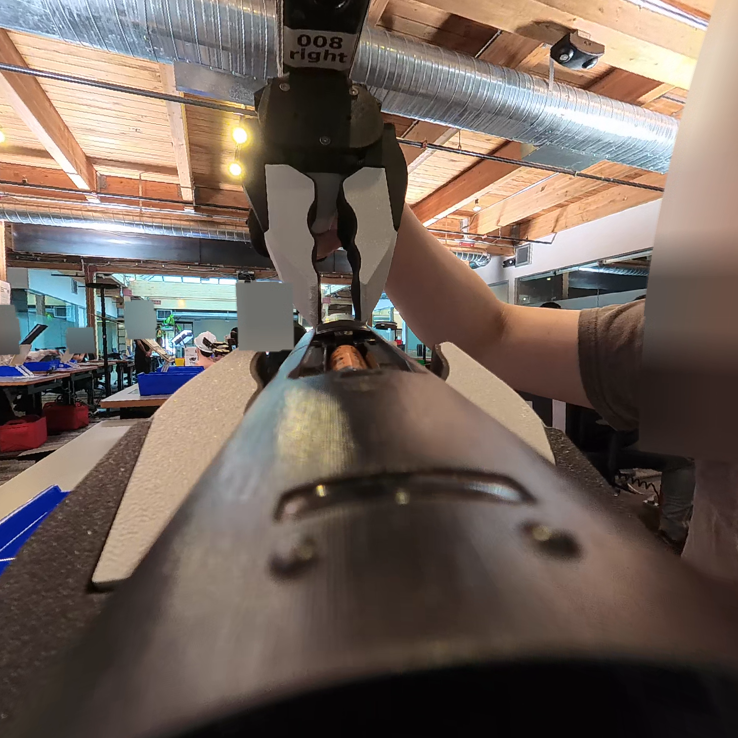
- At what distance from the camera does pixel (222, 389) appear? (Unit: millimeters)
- 100 mm
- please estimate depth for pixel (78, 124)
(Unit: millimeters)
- 4236 mm
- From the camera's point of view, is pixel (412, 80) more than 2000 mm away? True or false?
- true
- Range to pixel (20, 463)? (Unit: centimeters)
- 341.4 cm
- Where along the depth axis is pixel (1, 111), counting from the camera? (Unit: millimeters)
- 3933 mm
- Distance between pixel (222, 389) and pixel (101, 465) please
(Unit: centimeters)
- 3.1 cm
